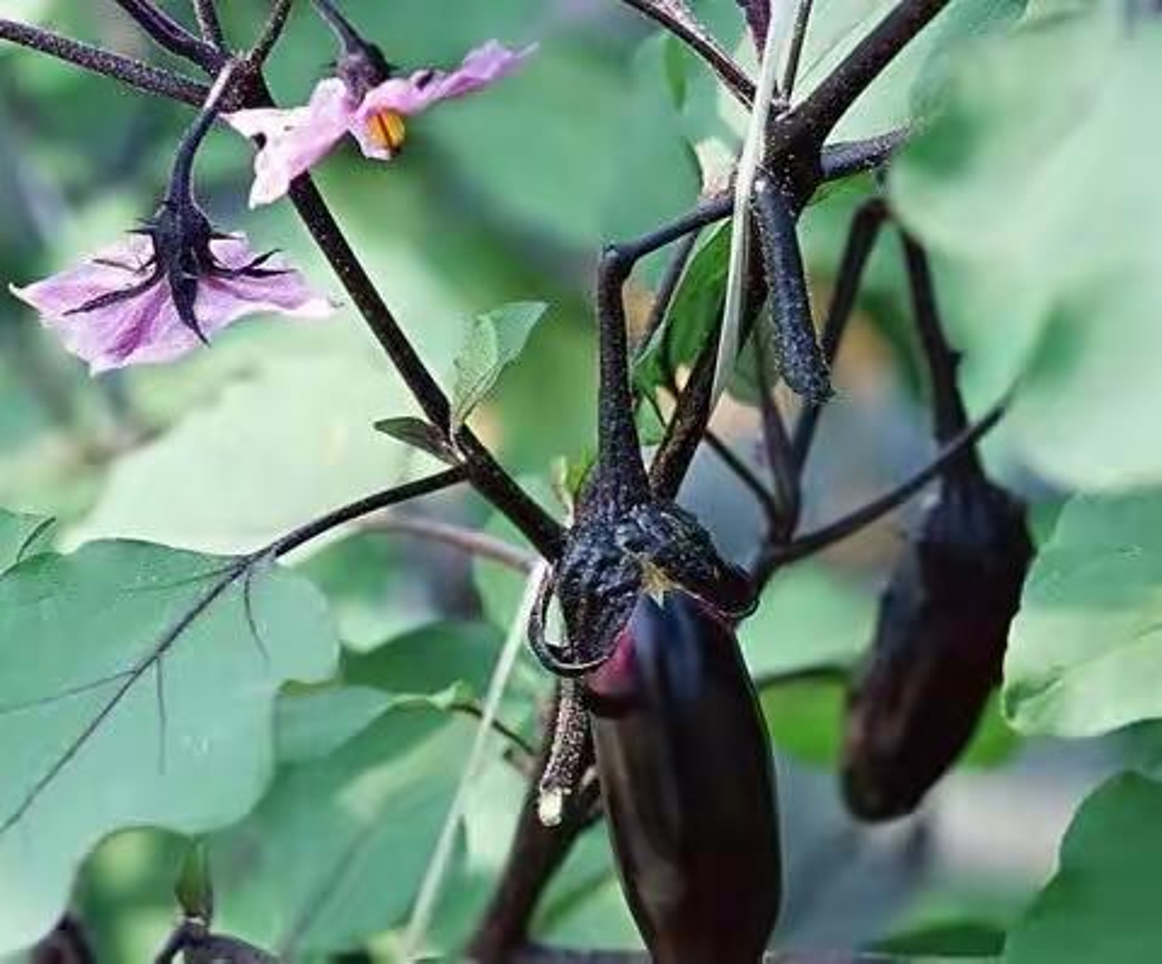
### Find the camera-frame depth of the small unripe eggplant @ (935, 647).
711 mm

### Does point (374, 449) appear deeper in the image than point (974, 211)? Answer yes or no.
yes

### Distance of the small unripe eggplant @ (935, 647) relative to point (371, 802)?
131 mm

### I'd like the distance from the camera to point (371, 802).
767 mm

